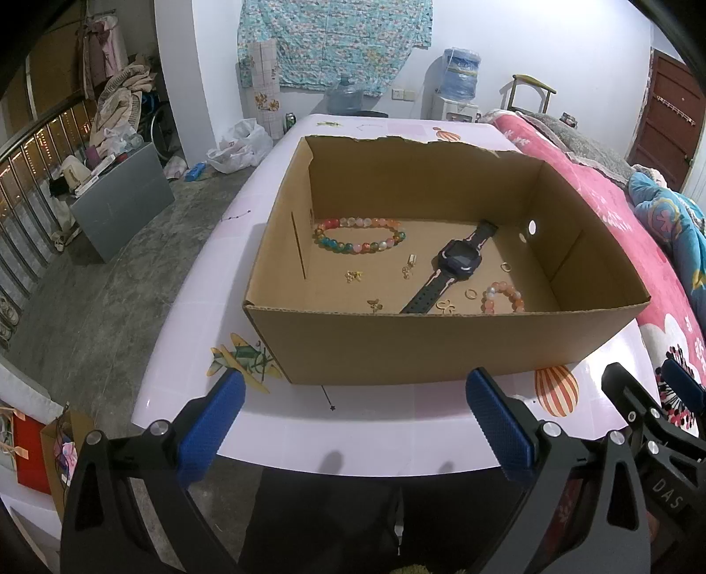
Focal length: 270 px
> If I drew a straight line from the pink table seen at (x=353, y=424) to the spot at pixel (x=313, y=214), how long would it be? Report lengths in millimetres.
About 234 millimetres.
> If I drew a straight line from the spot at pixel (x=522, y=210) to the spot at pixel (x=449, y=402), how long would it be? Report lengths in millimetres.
About 279 millimetres.
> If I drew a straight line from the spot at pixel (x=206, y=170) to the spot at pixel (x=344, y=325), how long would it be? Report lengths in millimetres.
About 1829 millimetres.
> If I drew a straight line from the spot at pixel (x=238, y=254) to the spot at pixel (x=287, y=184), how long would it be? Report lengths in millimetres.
About 144 millimetres.
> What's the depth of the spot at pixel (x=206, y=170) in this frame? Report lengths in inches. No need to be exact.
Roughly 56 inches.
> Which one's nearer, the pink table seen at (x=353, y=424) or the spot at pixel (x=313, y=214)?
The pink table seen at (x=353, y=424) is nearer the lens.
